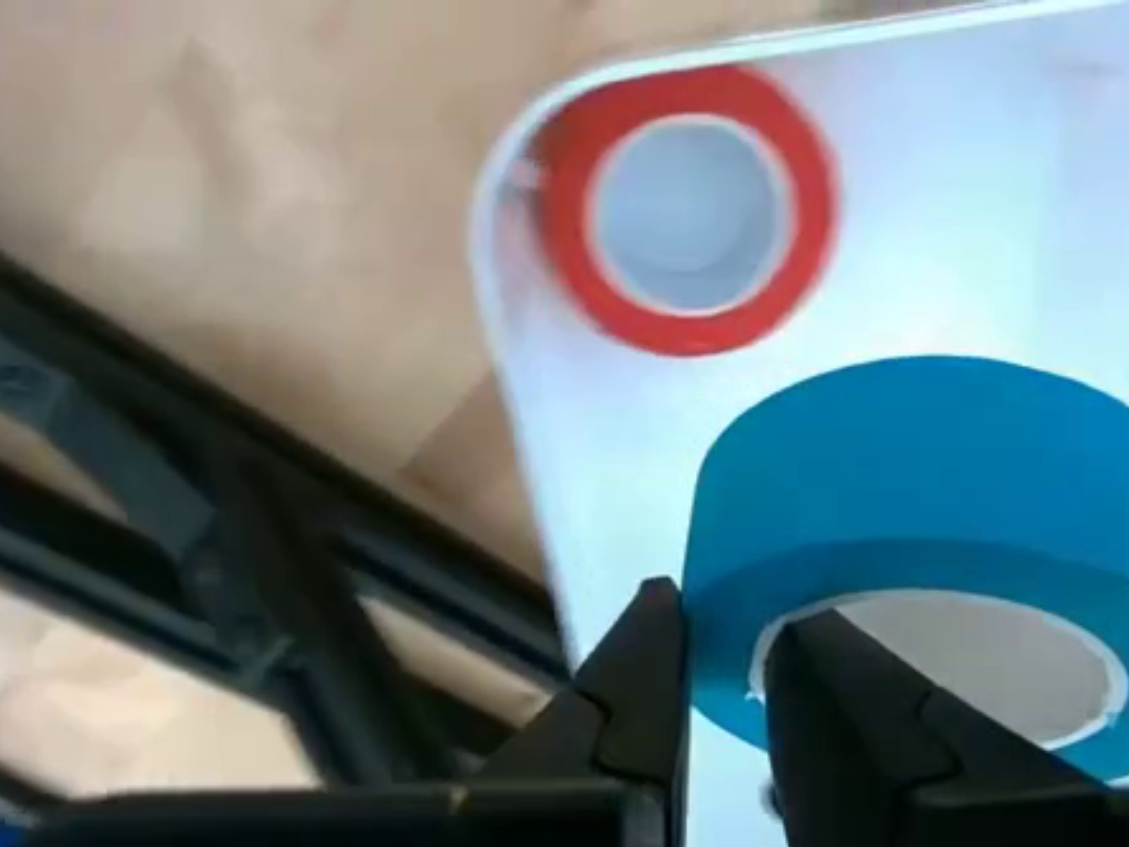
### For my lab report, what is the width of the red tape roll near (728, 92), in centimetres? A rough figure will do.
7 centimetres.

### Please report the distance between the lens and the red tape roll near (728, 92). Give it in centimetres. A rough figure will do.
18 centimetres.

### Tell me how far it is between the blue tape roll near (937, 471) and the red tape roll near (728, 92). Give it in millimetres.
125 millimetres.

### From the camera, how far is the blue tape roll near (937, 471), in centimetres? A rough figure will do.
8 centimetres.

